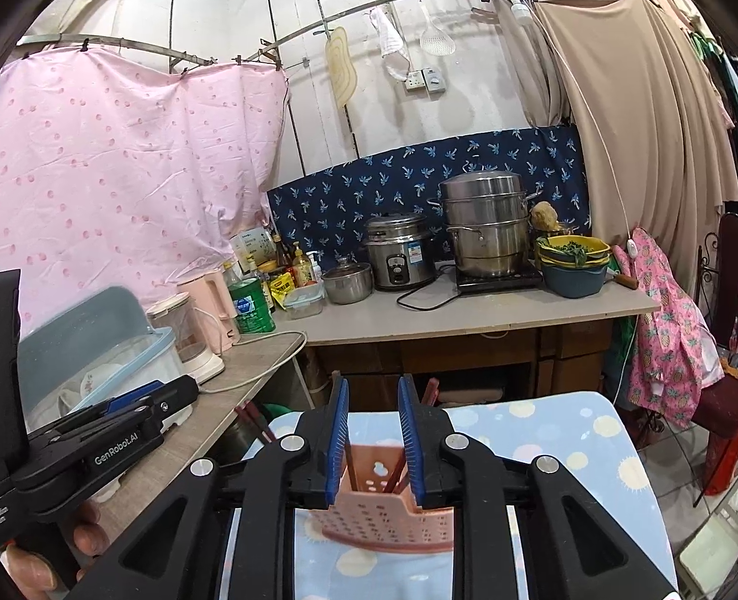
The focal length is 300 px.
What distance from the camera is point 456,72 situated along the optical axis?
3.343 feet

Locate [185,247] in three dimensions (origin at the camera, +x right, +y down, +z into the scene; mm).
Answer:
(-623, -184, 872)

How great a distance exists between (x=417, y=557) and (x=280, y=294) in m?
1.050

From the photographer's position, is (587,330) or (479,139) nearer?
(587,330)

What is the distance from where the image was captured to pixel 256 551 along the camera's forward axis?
0.039m

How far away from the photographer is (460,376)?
117.4 centimetres

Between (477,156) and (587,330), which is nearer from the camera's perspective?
(587,330)

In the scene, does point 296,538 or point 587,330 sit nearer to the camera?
point 296,538

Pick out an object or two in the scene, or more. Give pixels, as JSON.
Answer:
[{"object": "chair", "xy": [723, 335]}]

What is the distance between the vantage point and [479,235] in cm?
82.4

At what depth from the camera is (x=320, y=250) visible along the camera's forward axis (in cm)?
142.2

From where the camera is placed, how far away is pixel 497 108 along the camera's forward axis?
1041mm

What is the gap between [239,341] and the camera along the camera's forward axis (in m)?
0.883

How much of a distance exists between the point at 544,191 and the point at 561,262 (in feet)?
1.581

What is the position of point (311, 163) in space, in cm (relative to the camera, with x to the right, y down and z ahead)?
(-27.9, -66.7, 133.9)

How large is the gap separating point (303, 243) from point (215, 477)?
56.48 inches

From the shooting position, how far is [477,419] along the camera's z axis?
1.522ft

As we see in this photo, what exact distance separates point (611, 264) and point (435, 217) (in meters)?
0.759
